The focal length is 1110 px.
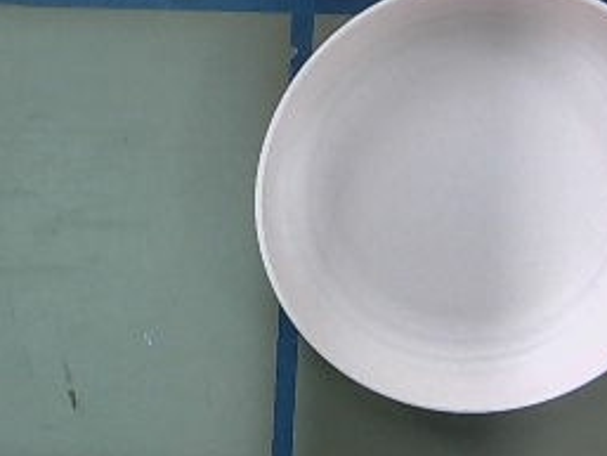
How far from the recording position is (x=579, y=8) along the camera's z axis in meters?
0.469

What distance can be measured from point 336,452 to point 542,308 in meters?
0.121

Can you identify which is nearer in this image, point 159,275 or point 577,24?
point 577,24

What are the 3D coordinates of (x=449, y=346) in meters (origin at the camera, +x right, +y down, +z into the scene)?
(0.068, 0.055, 0.520)

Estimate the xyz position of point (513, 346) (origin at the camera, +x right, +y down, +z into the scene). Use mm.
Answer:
(97, 55, 521)

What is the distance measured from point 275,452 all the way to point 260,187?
0.465 feet

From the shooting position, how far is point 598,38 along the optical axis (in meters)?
0.478

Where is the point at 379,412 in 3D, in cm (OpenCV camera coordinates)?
(3.6, 8.9, 53.9)

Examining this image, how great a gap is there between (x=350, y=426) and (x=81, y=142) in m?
0.187

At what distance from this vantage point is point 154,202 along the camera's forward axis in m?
0.506

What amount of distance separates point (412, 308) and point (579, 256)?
0.080 meters

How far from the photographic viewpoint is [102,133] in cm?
49.7

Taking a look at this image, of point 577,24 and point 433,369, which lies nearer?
point 577,24

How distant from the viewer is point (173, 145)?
1.641ft

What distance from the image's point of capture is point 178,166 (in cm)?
50.3

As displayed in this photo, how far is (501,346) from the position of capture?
522 millimetres

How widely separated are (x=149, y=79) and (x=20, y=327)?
0.134 m

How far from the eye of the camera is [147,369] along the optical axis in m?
0.527

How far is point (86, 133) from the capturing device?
0.497 m

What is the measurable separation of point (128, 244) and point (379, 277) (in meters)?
0.117

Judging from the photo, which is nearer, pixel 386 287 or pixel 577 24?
pixel 577 24
